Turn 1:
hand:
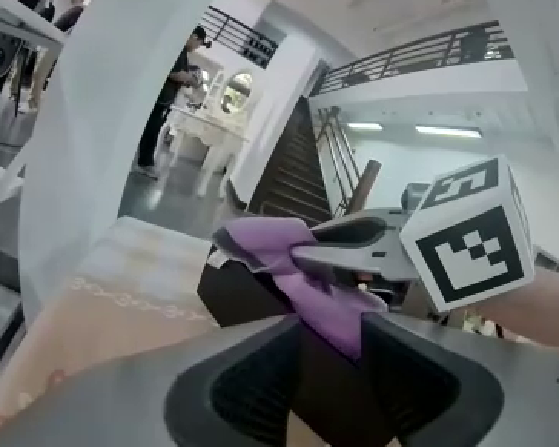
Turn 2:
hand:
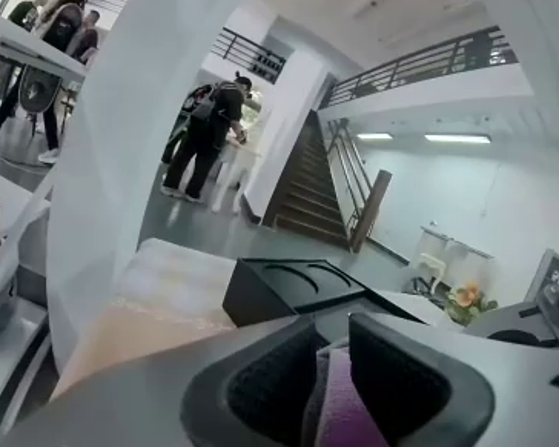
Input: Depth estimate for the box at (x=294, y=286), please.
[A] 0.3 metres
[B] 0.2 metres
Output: A
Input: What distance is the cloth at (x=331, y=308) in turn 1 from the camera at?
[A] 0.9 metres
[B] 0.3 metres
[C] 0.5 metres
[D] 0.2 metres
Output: D
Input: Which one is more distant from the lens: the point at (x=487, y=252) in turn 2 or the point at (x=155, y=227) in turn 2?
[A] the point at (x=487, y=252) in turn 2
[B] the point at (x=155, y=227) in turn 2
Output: A
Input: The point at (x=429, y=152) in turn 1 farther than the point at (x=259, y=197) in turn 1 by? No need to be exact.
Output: 0.6 metres
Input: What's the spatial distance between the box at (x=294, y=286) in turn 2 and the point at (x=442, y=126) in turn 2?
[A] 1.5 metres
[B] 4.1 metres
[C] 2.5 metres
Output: B
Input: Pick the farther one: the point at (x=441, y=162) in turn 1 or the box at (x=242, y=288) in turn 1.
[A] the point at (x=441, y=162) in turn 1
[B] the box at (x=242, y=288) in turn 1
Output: A
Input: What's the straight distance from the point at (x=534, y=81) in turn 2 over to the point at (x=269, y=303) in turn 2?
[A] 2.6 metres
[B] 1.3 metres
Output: A
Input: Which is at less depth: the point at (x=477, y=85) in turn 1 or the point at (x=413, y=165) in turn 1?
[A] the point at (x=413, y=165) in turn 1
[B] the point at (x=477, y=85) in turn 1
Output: B
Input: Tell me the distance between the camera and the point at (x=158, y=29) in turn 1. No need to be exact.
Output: 0.4 metres
